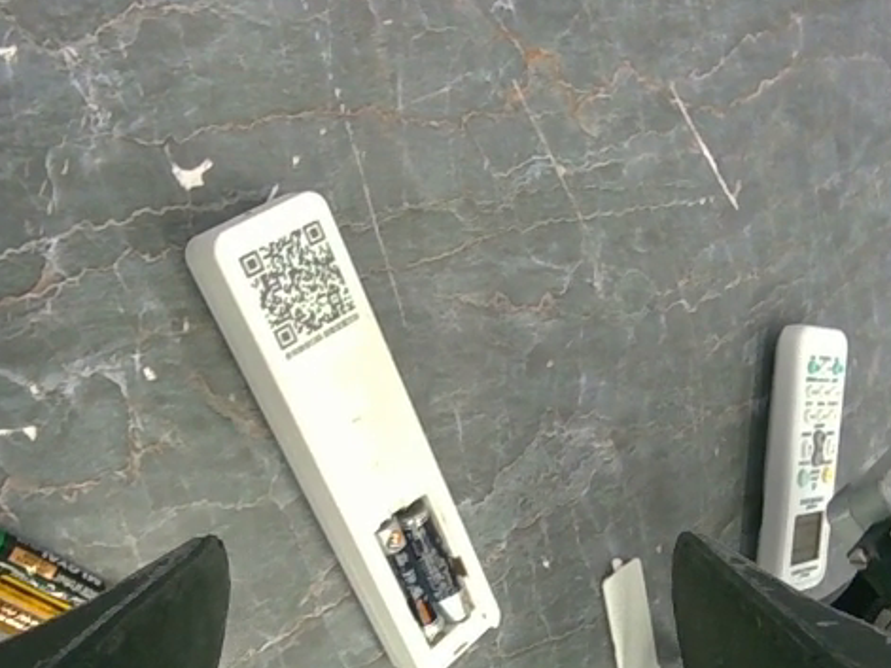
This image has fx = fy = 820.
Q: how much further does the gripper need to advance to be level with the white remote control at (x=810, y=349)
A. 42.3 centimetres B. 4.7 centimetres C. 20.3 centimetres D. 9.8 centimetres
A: C
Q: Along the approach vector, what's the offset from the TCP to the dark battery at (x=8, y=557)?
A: 1.9 centimetres
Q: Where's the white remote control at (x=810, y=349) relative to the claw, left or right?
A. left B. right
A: B
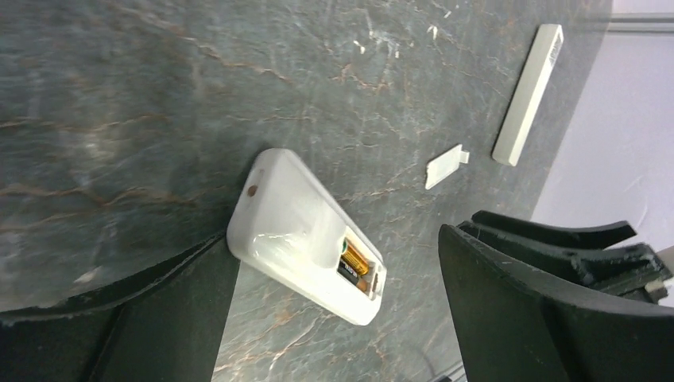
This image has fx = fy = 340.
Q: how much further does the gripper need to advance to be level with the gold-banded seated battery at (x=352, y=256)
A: 1.0 centimetres
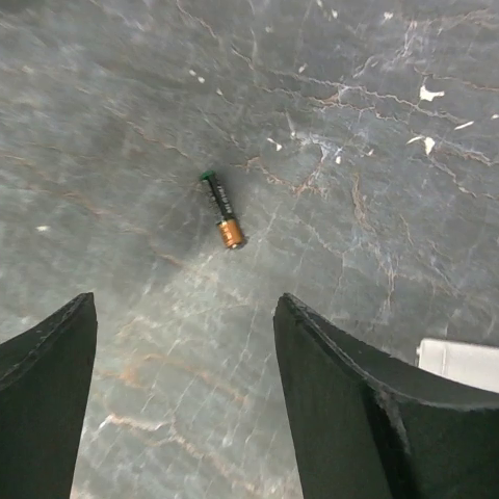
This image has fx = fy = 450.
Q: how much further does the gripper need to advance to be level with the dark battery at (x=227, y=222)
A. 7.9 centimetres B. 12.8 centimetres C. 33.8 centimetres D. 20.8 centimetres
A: A
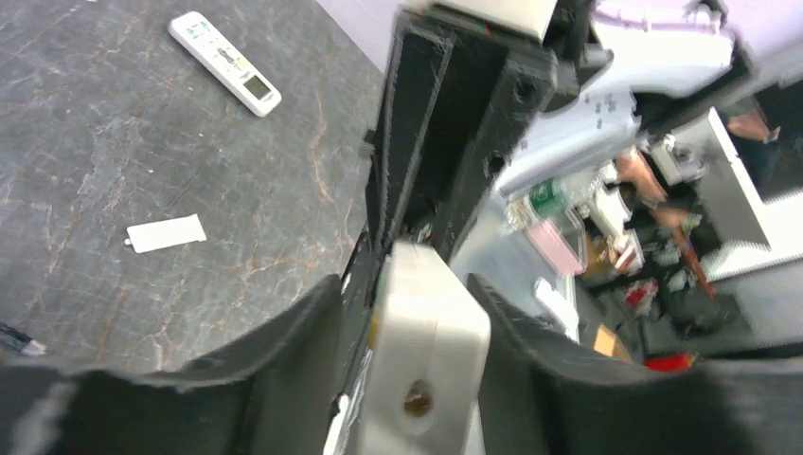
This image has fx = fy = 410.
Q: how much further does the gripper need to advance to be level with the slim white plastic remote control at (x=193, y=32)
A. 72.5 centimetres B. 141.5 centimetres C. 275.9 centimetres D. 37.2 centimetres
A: D
